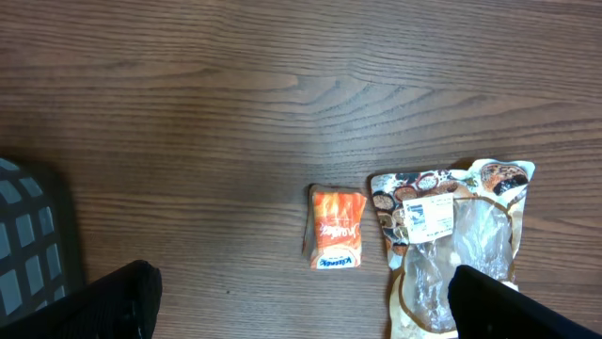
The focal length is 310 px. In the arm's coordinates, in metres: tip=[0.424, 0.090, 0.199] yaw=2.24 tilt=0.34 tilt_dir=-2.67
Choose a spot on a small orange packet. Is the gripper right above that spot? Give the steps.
Small orange packet: pixel (337, 203)
Where the gripper would land: (286, 179)
Error right in the image ~ 0.045 m
Error up in the image ~ -0.018 m
Image right, in the arm's axes = (cos(yaw), sin(yaw)) = (cos(2.24), sin(2.24)) = (-0.620, 0.784)
Image up, in the arm's axes = (-sin(yaw), cos(yaw)) = (-0.784, -0.620)
Move = error right * image right + error up * image up = 0.045 * (-0.620, 0.784) + (-0.018) * (-0.784, -0.620) = (-0.014, 0.046) m
New position = tip + move = (0.424, 0.090) + (-0.014, 0.046) = (0.410, 0.136) m
Length of the move = sqrt((-0.014)**2 + 0.046**2) = 0.048 m
Lined up (within 0.02 m)? 0.048 >= 0.02, so no
